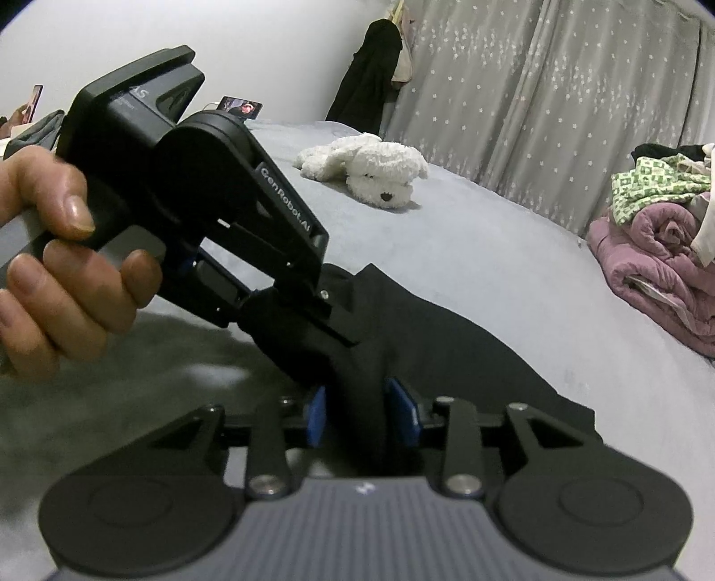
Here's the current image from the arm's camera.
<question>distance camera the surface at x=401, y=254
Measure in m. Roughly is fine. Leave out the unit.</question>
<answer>0.40</answer>
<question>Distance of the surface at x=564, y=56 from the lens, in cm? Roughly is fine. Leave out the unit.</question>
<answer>152</answer>
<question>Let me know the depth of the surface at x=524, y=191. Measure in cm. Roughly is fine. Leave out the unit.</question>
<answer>210</answer>
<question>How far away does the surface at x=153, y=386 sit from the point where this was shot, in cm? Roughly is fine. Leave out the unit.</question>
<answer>16</answer>
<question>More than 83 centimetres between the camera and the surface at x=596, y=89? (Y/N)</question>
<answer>Y</answer>
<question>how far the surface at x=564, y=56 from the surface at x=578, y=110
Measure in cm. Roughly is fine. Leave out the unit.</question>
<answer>44</answer>
